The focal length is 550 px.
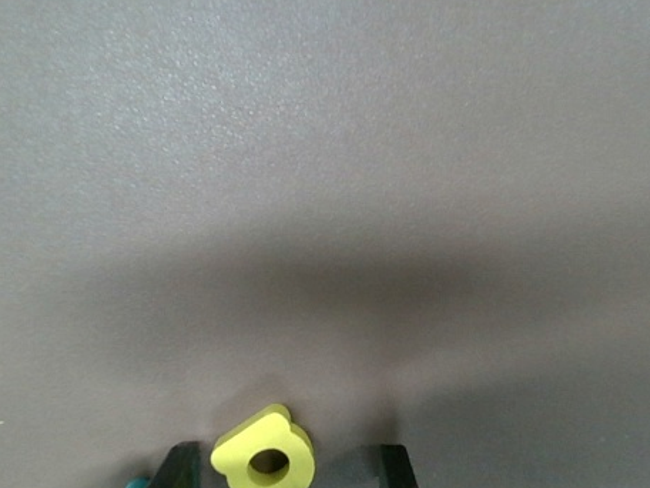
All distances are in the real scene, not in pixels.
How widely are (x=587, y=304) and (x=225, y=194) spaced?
0.105m

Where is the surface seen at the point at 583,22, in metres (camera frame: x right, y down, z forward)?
(0.068, -0.058, 0.147)

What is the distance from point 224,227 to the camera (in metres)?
0.147

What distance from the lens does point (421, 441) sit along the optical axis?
15.7cm

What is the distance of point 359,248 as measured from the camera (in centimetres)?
15.0

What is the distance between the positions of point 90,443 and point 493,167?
0.442 feet

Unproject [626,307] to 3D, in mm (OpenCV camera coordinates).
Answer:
(86, 18, 156)

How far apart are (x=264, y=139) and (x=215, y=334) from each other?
54 millimetres

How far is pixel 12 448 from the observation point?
5.92 inches

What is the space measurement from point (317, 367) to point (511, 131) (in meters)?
0.083

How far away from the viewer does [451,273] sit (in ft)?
0.499

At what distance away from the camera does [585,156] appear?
151mm

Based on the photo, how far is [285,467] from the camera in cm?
15.3

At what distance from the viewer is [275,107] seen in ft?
0.475

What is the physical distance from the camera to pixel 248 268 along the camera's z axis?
14.9 centimetres

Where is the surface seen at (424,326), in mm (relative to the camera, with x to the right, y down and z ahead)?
(28, 23, 153)

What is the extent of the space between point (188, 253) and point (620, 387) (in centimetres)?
12.9

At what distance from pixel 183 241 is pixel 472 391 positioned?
3.58 inches
